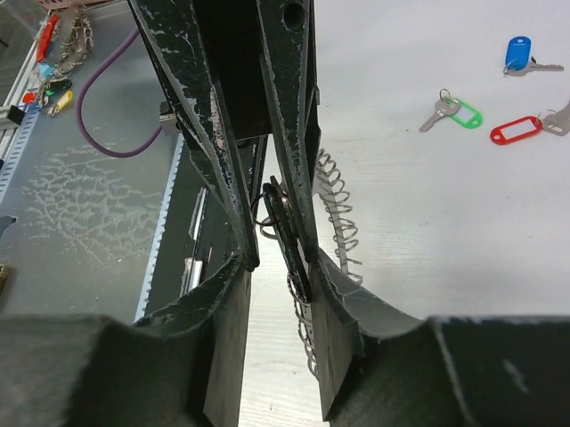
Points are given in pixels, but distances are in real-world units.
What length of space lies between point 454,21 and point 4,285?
0.719 meters

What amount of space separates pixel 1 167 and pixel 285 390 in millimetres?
635

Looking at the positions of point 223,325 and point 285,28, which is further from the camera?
point 285,28

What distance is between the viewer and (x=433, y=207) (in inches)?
14.13

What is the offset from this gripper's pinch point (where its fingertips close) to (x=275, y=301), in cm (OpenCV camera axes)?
(-0.8, 7.6, 22.4)

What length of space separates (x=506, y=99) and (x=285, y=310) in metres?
0.333

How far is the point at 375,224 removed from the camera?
14.62 inches

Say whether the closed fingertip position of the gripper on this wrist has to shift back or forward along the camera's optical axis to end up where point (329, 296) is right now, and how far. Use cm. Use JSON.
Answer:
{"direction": "back", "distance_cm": 5.7}

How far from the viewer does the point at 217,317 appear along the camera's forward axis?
7.7 centimetres

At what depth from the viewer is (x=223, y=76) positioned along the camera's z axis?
14.8 cm

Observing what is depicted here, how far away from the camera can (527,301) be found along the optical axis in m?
0.303

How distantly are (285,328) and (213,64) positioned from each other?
0.974 feet

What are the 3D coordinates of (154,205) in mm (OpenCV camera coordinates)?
(-178, -12, 473)

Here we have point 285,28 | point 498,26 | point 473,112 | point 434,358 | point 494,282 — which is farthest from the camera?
point 498,26

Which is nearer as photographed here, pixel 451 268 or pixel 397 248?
pixel 451 268

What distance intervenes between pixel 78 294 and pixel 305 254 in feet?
1.452

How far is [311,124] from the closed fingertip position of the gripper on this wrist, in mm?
65

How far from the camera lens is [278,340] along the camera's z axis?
357 millimetres

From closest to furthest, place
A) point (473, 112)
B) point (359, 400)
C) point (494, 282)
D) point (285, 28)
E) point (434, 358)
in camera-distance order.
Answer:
point (434, 358) < point (359, 400) < point (285, 28) < point (494, 282) < point (473, 112)

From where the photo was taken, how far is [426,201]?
0.364 meters

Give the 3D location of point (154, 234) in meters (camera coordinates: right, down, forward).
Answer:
(-0.171, 0.026, 0.454)

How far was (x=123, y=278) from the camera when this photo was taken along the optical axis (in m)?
0.443

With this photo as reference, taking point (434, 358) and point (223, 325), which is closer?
point (434, 358)

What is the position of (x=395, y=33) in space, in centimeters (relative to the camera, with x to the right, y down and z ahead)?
(14.8, -24.2, 46.1)

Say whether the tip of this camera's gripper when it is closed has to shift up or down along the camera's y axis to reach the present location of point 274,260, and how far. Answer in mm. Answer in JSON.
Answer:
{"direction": "down", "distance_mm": 34}

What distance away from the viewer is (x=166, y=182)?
482mm

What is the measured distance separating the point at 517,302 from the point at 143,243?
0.420 m
